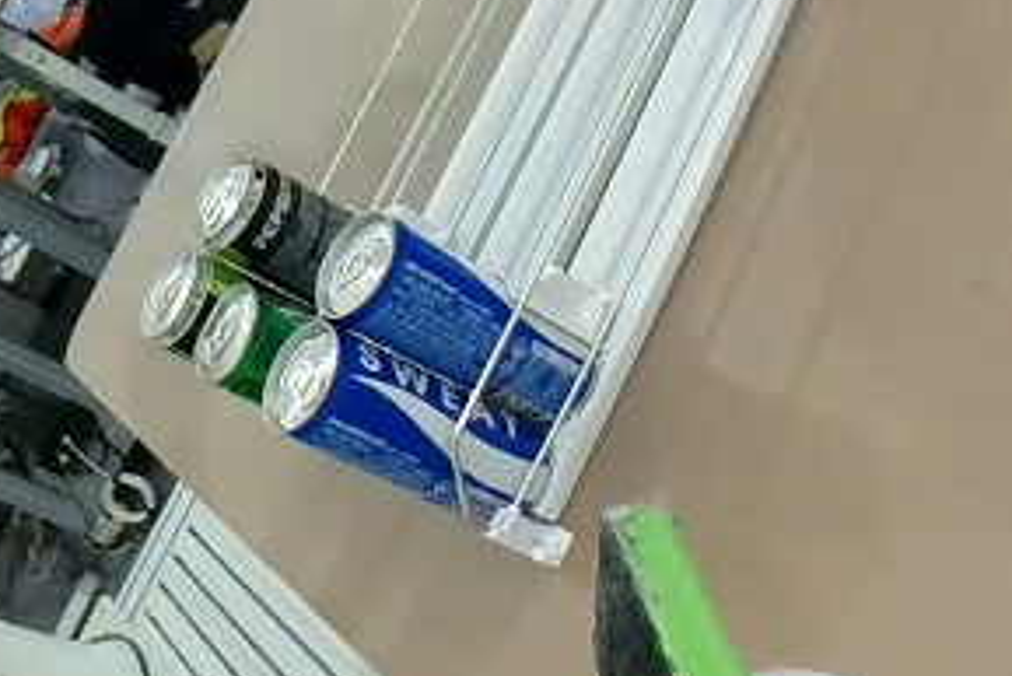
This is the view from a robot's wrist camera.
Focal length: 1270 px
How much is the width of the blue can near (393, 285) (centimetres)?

4.6 centimetres.

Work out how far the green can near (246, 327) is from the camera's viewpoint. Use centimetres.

60.4 centimetres.

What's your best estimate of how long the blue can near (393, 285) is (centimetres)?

13.0 centimetres.

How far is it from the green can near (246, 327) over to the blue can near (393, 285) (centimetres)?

10.1 centimetres.

